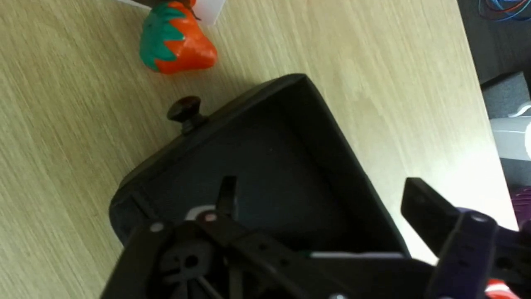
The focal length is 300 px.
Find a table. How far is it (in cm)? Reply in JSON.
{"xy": [83, 133], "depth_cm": 20.5}
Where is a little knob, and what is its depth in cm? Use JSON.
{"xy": [184, 108], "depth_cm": 18.4}
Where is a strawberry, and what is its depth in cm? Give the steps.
Location: (178, 40)
Endpoints: (140, 42), (203, 32)
Size in the image = √((203 - 140)² + (42 - 32)²) = 64 px
True size ≈ 3.9 cm
Depth = focal length × true size / size in the image = 300 × 3.9 / 64 = 18.3 cm
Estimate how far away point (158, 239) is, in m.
0.100
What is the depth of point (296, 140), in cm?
24.6
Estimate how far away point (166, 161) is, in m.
0.164
